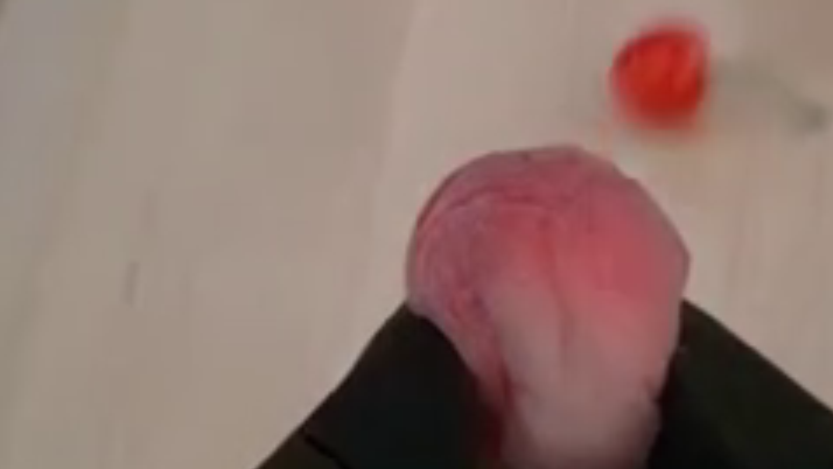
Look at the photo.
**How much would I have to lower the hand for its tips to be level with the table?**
Around 173 mm

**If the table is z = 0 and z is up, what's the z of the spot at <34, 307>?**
Around 0 mm

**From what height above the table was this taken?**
Around 279 mm

